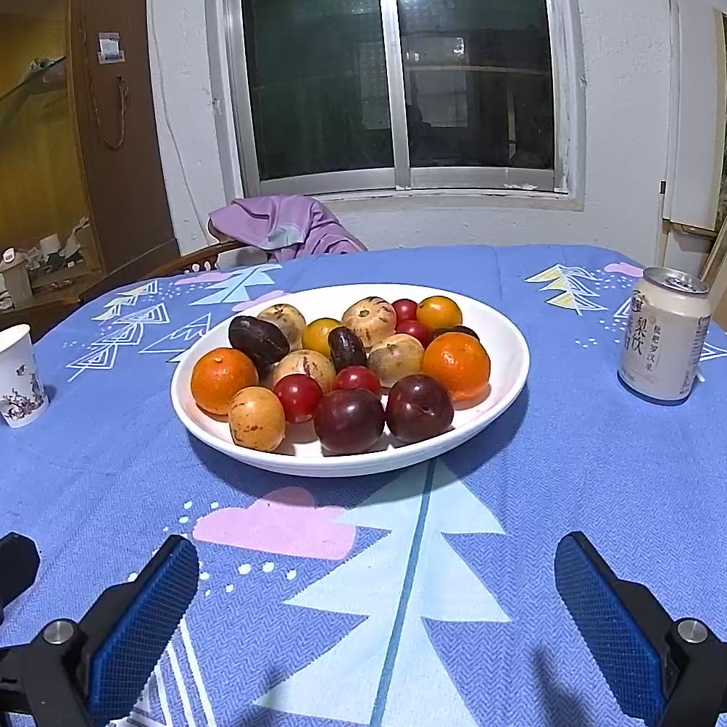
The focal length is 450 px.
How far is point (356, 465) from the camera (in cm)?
21.9
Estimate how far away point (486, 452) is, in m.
0.267
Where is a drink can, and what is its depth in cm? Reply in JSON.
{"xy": [667, 325], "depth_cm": 25.9}
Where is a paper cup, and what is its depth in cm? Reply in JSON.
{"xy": [3, 361], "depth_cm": 29.7}
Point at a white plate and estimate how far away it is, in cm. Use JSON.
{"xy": [329, 305], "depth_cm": 41.5}
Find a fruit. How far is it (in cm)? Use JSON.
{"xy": [421, 413], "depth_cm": 24.4}
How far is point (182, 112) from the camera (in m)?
1.143
